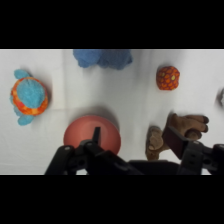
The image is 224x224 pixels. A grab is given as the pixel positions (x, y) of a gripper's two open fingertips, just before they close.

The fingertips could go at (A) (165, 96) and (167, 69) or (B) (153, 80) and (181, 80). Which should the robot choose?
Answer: B

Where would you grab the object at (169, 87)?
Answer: [[154, 78], [180, 78]]

